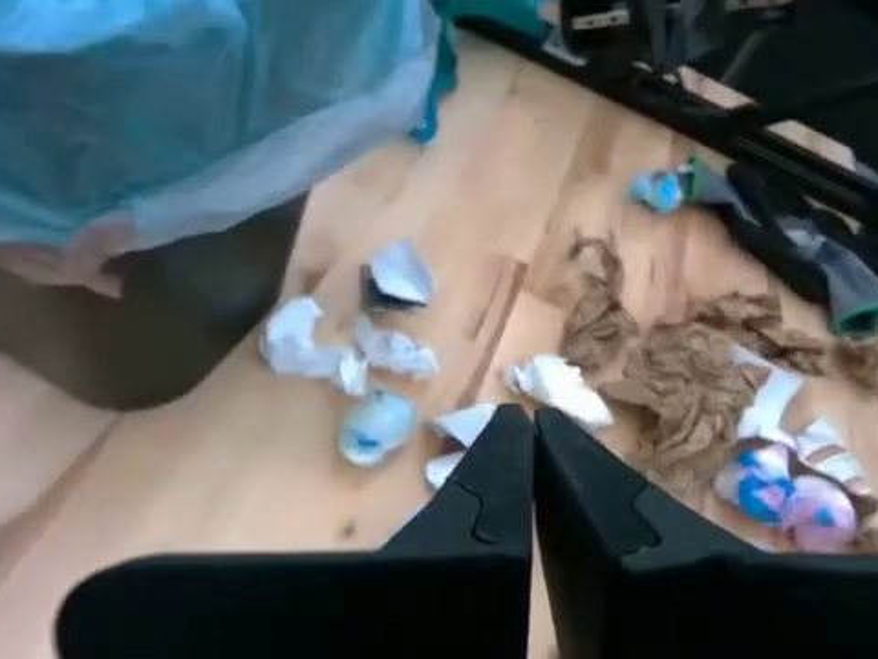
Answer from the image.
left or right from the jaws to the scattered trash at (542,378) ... right
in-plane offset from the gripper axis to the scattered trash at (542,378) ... 2.9 centimeters to the right / 10.4 centimeters down
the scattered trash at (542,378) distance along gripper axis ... 26.2 centimeters
